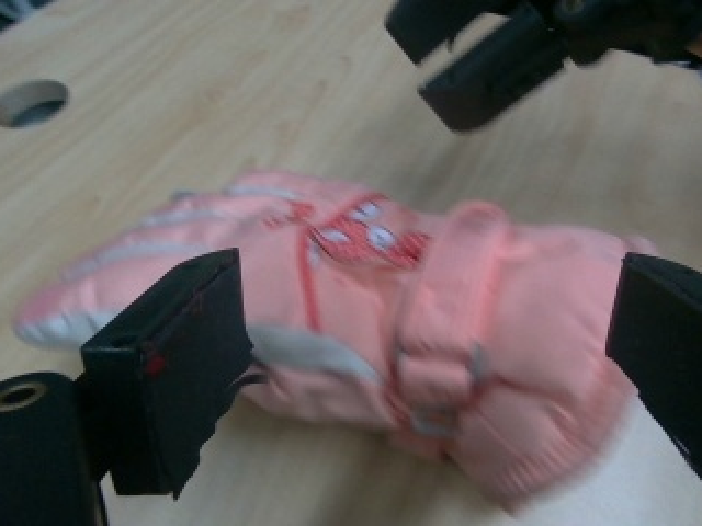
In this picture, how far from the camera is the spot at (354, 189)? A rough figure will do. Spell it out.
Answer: twenty centimetres
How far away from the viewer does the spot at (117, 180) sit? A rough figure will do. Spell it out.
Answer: twenty-nine centimetres
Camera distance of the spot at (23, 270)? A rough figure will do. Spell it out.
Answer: twenty-six centimetres
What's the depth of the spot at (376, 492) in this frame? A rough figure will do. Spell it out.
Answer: nineteen centimetres
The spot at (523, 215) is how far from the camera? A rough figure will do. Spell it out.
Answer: twenty-six centimetres
